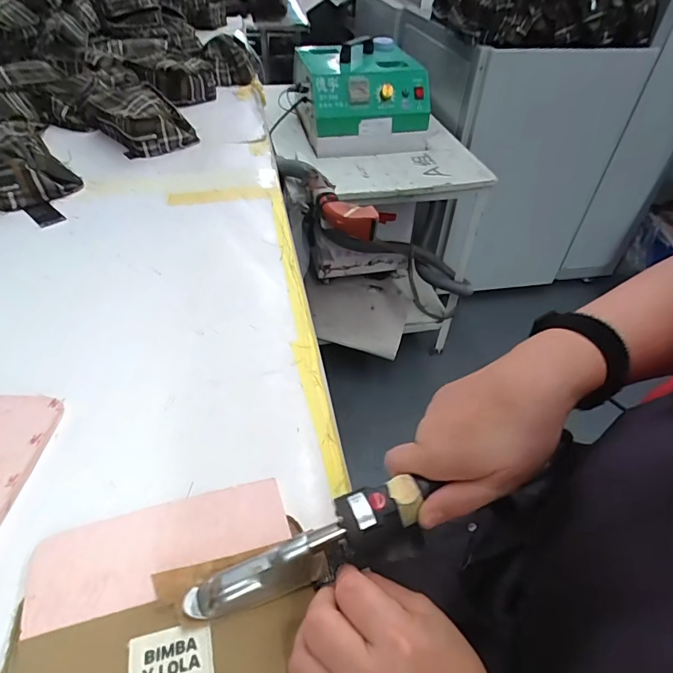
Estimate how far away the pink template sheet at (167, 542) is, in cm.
32.3
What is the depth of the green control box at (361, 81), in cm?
120.7
